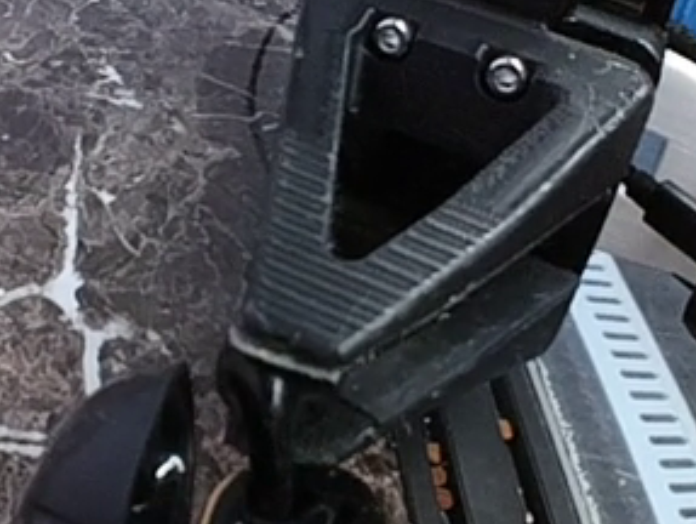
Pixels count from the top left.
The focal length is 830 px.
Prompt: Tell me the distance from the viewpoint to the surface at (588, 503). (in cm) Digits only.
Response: 26.0

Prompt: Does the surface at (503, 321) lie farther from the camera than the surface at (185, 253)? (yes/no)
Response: no

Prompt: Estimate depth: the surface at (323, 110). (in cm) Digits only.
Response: 12.9

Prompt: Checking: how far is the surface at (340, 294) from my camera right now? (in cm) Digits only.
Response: 10.7

